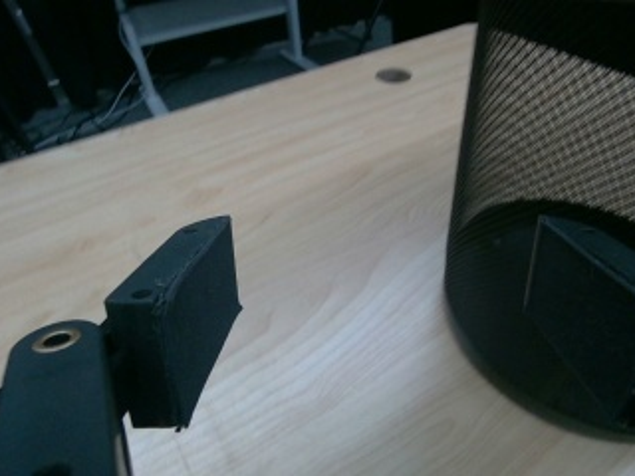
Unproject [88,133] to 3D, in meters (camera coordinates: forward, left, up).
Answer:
(1.805, 0.921, 0.421)

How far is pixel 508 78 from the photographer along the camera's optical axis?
6.50 inches

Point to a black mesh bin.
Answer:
[612, 149]

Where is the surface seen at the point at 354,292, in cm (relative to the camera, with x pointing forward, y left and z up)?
(31.7, -2.8, -4.0)

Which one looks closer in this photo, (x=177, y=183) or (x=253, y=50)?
(x=177, y=183)

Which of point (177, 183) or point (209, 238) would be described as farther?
point (177, 183)

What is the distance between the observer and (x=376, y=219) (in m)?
0.374

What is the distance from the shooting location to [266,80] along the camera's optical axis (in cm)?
208.7

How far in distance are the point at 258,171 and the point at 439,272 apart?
0.685ft

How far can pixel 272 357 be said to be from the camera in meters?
0.283

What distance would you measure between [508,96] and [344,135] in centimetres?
31.6

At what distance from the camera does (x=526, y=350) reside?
0.215 m

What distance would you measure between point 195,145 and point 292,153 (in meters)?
0.108

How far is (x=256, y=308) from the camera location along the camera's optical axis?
31.2 centimetres

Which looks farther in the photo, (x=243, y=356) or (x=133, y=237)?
(x=133, y=237)

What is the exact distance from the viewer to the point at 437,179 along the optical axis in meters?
0.412

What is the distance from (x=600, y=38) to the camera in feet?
0.434

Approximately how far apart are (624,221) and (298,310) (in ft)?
0.687
